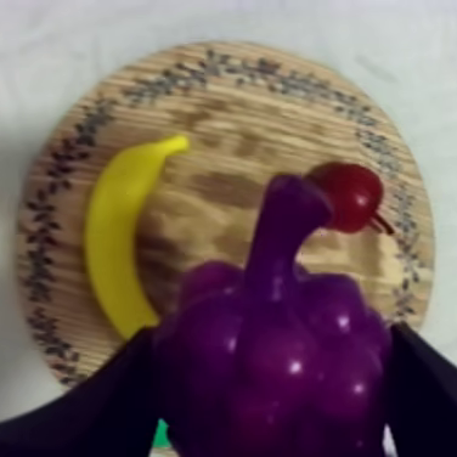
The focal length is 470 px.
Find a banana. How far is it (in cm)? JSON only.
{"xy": [128, 180], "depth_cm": 30.2}
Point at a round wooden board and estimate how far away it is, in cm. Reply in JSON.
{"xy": [272, 116], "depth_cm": 34.3}
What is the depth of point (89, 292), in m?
0.327
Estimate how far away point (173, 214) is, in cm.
33.9
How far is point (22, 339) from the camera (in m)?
0.325
